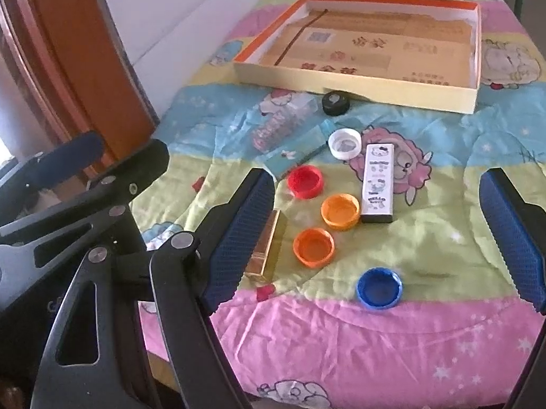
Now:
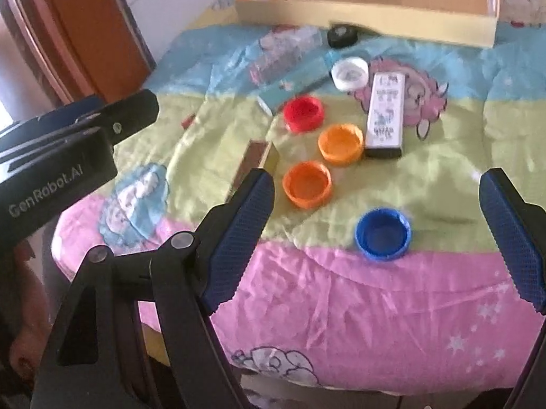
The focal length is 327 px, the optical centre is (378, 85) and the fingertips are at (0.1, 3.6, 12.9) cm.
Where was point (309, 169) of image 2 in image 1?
[314, 234]
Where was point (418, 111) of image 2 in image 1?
[406, 179]
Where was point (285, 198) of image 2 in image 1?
[295, 258]
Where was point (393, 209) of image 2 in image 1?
[387, 268]
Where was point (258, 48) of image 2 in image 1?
[258, 113]
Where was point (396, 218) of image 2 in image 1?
[389, 275]
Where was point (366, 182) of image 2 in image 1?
[363, 244]
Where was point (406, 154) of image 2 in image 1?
[396, 220]
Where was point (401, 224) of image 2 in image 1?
[393, 280]
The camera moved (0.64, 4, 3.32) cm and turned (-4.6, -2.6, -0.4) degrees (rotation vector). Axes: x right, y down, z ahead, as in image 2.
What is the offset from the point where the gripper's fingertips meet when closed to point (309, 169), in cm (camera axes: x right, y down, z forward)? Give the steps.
In image 1: (314, 234)
Lens distortion: too large to triangulate
Depth ≈ 20.4 cm
Right of the camera ≈ -4.5 cm
Down from the camera ≈ 5.5 cm
Offset = (right, down, depth) - fingertips = (-4.5, 5.5, 20.4) - (0.1, 3.6, 12.9) = (-4.6, 1.9, 7.5) cm
Between the fingers? no
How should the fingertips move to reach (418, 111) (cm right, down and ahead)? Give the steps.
In image 1: (406, 179)
Lens distortion: too large to triangulate
Depth ≈ 24.6 cm
Right of the camera = (x - centre x) * depth / focal length = (418 - 378) * 24.6 / 327 = 3.0 cm
Down from the camera = (y - centre y) * depth / focal length = (111 - 85) * 24.6 / 327 = 2.0 cm
Offset = (right, down, depth) - fingertips = (3.0, 2.0, 24.6) - (0.1, 3.6, 12.9) = (2.9, -1.6, 11.7) cm
Between the fingers? no
